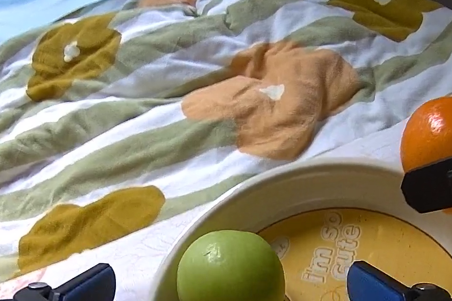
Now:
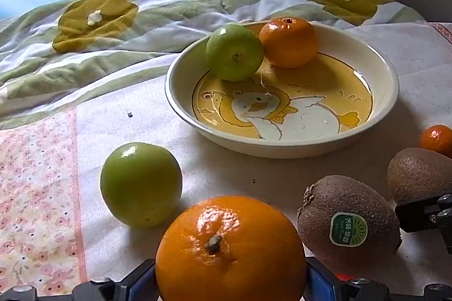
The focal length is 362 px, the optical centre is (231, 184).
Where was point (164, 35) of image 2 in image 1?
[156, 75]
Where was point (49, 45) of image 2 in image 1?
[24, 91]
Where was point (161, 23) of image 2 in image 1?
[149, 58]
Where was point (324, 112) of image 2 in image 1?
out of view
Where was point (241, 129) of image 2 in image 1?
out of view
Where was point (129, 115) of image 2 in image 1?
out of view
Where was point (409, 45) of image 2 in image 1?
out of view
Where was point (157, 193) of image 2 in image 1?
out of view
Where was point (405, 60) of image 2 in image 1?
out of view
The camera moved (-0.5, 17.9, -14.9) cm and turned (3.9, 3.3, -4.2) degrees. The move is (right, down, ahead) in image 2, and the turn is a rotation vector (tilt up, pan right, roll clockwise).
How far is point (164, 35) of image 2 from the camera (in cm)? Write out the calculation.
In image 1: (156, 75)
Lens distortion: too large to triangulate
Depth by eye ≈ 77.5 cm
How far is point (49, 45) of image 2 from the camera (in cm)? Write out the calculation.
In image 1: (24, 91)
Lens distortion: too large to triangulate
Depth by eye ≈ 83.8 cm
